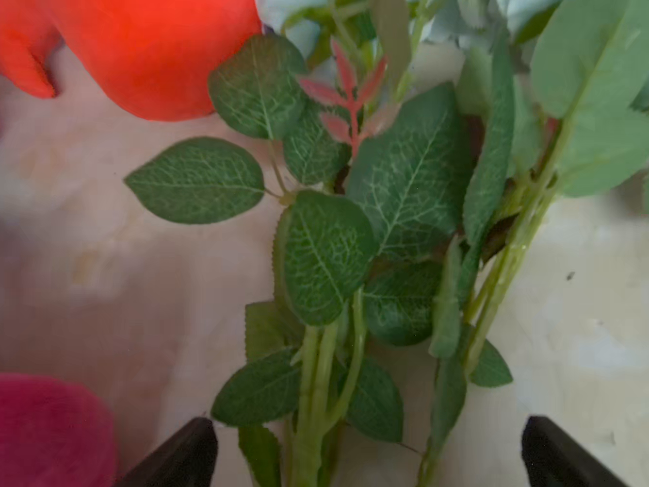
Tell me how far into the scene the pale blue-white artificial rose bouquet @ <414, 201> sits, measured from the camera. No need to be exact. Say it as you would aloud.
Nine centimetres
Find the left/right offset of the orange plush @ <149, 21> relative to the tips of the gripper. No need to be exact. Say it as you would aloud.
Left eight centimetres
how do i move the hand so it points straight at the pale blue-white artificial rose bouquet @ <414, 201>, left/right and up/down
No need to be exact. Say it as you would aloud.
Right one centimetre, up six centimetres
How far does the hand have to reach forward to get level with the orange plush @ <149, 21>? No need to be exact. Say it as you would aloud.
Eight centimetres
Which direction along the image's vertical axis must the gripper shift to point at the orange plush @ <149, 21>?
Up
